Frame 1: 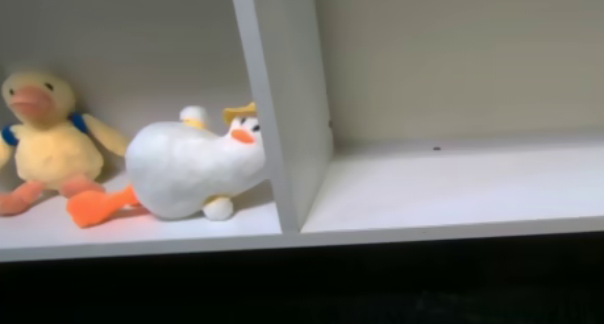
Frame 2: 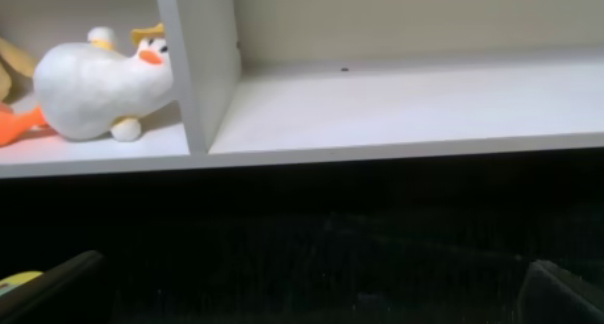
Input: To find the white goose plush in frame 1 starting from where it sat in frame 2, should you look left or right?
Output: Right
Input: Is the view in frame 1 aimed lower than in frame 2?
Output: No
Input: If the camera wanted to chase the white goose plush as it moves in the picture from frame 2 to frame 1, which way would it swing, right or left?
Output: Right
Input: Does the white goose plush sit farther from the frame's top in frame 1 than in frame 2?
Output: Yes
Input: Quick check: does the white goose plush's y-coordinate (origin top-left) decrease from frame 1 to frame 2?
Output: Yes
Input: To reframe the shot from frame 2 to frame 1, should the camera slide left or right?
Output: Left
